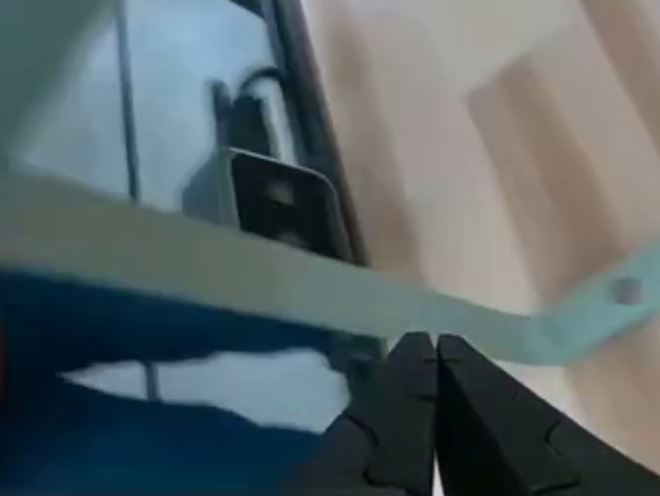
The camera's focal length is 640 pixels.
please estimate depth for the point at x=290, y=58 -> Estimated at 26.6 centimetres.
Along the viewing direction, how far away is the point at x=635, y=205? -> Estimated at 15.8 centimetres.
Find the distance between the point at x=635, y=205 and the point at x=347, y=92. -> About 11.9 centimetres apart.
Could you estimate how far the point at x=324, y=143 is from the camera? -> That's 24.0 centimetres.
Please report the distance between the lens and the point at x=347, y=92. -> I'd estimate 24.1 centimetres.
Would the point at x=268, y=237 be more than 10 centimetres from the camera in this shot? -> yes
